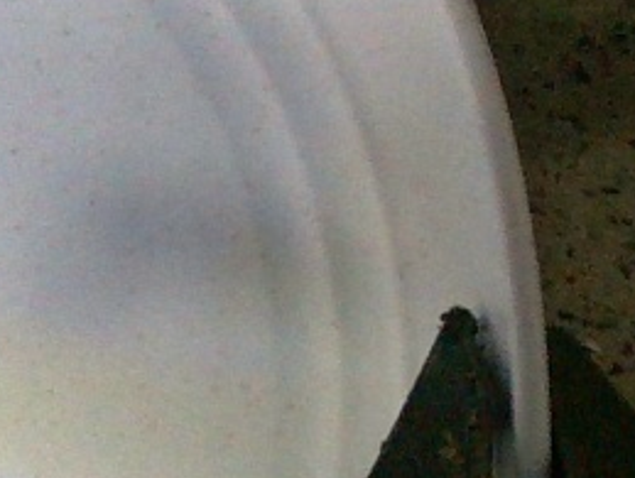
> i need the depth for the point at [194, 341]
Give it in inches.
4.8
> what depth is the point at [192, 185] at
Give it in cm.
12.1
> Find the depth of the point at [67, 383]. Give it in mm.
126
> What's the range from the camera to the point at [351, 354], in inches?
4.5
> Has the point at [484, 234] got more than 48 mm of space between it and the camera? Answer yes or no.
Yes.
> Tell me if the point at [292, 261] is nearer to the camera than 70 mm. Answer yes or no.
No.
